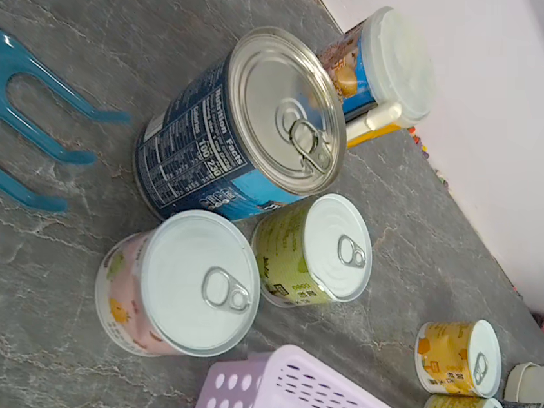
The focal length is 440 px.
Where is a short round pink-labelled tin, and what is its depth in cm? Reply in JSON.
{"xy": [178, 275], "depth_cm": 22.5}
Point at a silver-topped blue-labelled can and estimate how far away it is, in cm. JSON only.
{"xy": [243, 146], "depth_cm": 20.7}
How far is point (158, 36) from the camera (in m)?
0.313
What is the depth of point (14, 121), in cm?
23.8
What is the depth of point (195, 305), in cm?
23.0
